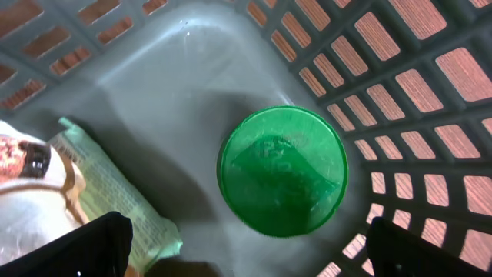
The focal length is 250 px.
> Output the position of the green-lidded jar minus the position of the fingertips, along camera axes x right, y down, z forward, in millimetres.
(19, -19, 29)
